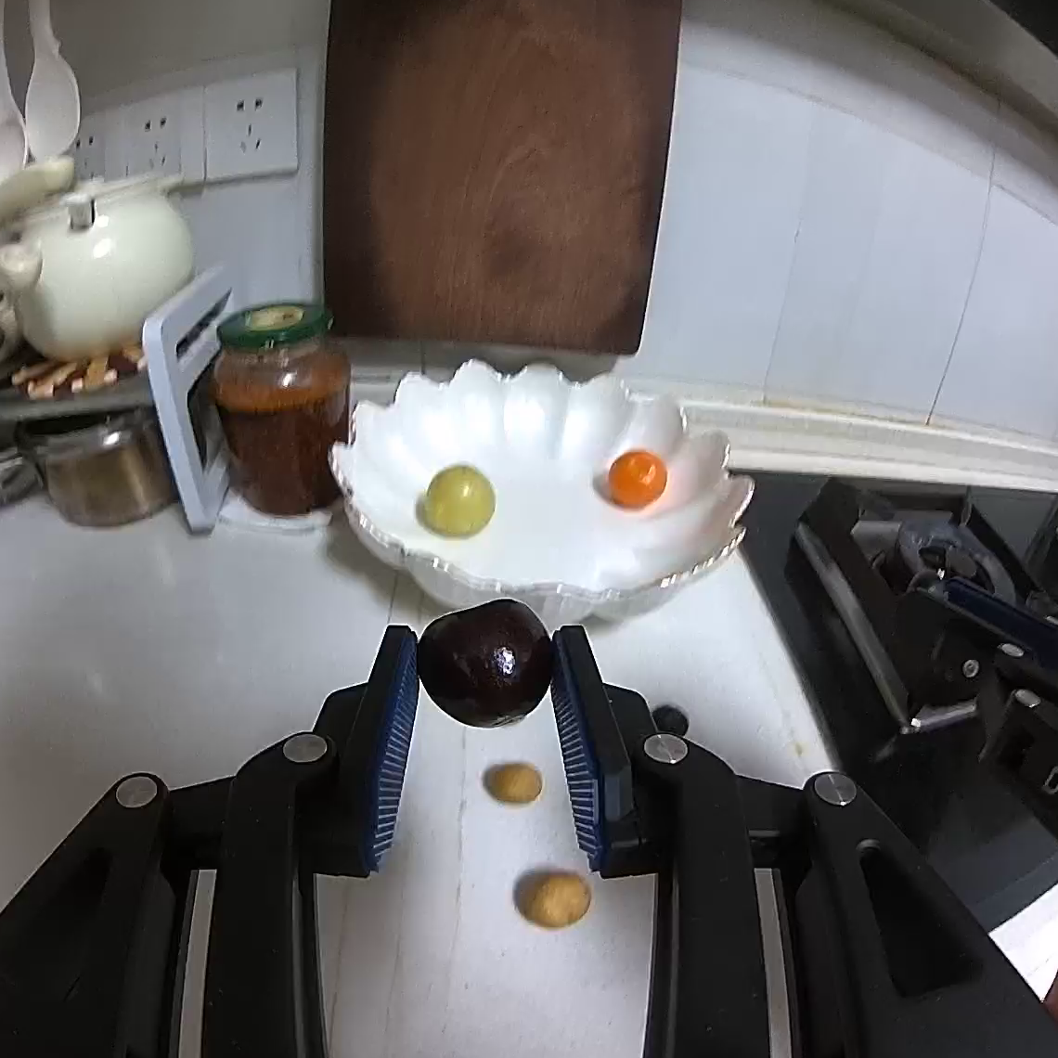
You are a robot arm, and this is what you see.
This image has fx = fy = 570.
To set a sponge in the opposite half of the image from the jar at <278, 409>, should the robot put it in the left or right half? Answer: right
Shifting my gaze from the orange fruit at <636, 476> to the jar at <278, 409> in this shot, do my eyes move right or left? Answer: left
If you cut out the orange fruit at <636, 476> and the white kettle at <105, 265> and pasted them in a row keeping their left-to-right order, which would be leftmost, the orange fruit at <636, 476> or the white kettle at <105, 265>? Answer: the white kettle
To make space for a caption beside the yellow-green fruit at <459, 499>, away from the white kettle at <105, 265>, should the image be padded on the left or right edge? Answer: right
Cropping slivers off the image's upper edge, which object is lost sooner, the yellow-green fruit at <459, 499> or the white kettle at <105, 265>? Answer: the white kettle
